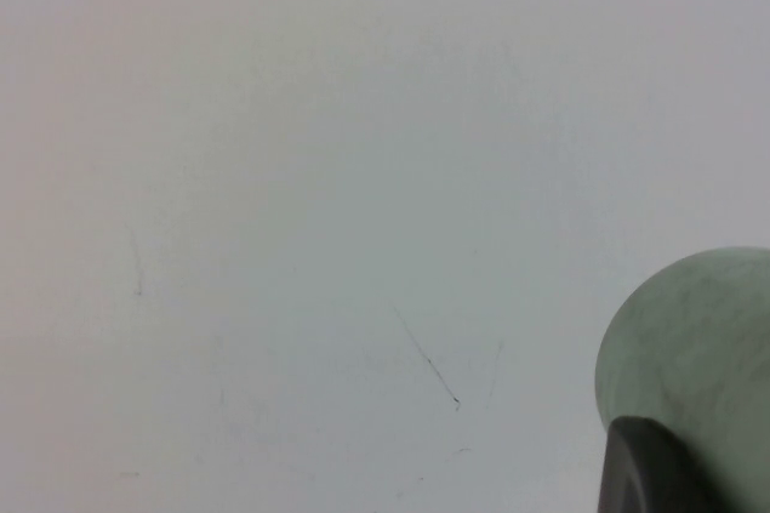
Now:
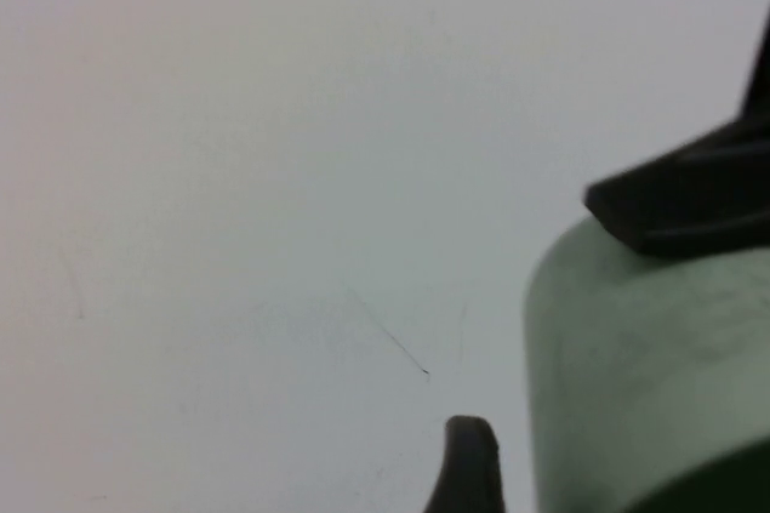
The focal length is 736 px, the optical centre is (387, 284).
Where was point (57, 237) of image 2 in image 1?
[132, 213]
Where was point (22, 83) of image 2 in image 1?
[125, 61]
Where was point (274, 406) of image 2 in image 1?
[306, 411]
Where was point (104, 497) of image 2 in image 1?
[131, 474]
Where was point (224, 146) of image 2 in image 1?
[302, 149]
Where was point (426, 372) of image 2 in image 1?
[457, 401]
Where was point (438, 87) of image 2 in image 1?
[513, 122]
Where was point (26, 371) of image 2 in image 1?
[79, 338]
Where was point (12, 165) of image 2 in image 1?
[102, 138]
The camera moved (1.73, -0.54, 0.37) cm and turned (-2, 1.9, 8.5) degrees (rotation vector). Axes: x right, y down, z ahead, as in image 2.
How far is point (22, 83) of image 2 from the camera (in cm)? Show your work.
Same point in image 1: (125, 61)
Lens distortion: small
Corrected for the turn = (125, 61) rotated by (2, -1.9, -8.5) degrees = (61, 74)
Shift in x = 61 - 22 = 39 px
Pixels from centre = 61 - 387 = -326 px
Depth = (focal length · move right - pixels from centre · move ahead) / shift = (736 · 1.73 - (-326) · 0.37) / 39 = (1273.28 - (-120.62)) / 39 = 1393.9 / 39 = 35.7 cm
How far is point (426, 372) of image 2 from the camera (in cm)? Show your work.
Same point in image 1: (457, 401)
Lens distortion: small
Corrected for the turn = (457, 401) rotated by (2, -1.9, -8.5) degrees = (447, 365)
Shift in x = 447 - 426 = 21 px
Pixels from centre = 447 - 387 = 60 px
Depth = (focal length · move right - pixels from centre · move ahead) / shift = (736 · 1.73 - 60 · 0.37) / 21 = (1273.28 - 22.2) / 21 = 1251.08 / 21 = 59.6 cm
